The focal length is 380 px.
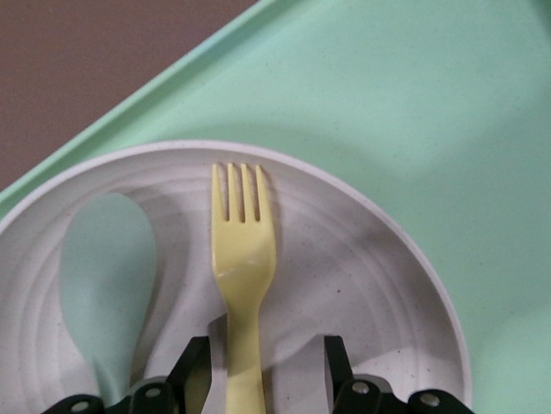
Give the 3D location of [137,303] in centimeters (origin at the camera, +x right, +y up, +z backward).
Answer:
(-5.2, -3.7, -14.5)

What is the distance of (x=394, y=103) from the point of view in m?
0.15

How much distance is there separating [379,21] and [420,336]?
125 mm

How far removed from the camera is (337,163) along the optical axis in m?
0.15

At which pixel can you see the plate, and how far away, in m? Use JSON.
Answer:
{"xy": [368, 274], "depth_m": 0.152}

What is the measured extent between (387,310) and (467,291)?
35 mm

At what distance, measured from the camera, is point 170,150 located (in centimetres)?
12.9

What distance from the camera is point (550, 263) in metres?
0.15

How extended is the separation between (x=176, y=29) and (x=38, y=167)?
0.08 metres

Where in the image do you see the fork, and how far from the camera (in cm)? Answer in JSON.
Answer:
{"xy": [241, 302], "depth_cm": 15.1}

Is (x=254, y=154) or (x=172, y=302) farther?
(x=172, y=302)

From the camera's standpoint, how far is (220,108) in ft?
0.50

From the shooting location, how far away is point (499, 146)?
145 millimetres

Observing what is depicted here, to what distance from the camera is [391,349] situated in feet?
0.52

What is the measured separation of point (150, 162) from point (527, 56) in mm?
145

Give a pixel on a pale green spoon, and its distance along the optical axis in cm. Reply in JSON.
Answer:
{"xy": [109, 274], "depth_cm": 14.3}

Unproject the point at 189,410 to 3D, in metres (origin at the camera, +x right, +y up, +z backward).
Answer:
(-0.029, -0.068, -0.126)

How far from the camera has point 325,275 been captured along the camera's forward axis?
15.5 cm

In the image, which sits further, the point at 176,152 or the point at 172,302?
the point at 172,302

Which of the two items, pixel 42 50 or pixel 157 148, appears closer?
pixel 157 148
